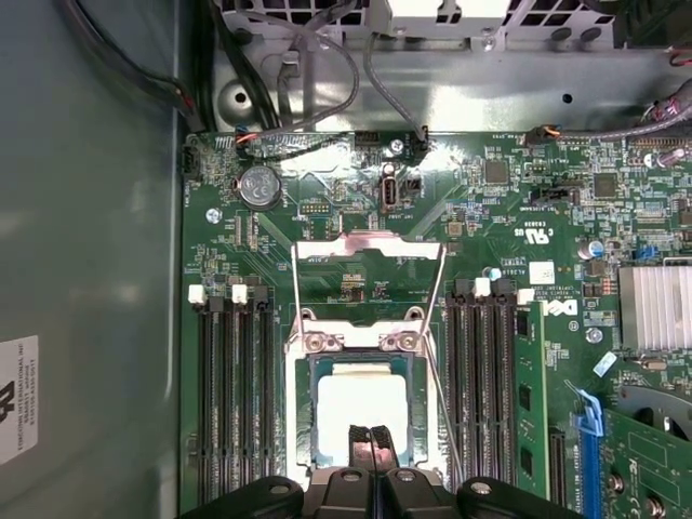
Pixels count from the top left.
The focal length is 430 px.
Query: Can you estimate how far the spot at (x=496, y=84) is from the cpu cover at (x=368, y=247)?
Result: 14.4 cm or so.
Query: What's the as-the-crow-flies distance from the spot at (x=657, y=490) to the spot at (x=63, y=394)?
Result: 21.9 cm
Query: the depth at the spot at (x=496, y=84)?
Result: 24.1 cm from the camera.
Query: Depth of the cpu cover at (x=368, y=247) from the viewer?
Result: 16.6 cm.
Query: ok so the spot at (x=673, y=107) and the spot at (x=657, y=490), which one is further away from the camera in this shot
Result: It would be the spot at (x=673, y=107).
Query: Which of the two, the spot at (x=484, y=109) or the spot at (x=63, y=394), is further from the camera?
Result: the spot at (x=484, y=109)
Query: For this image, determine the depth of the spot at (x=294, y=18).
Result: 22.7 cm.
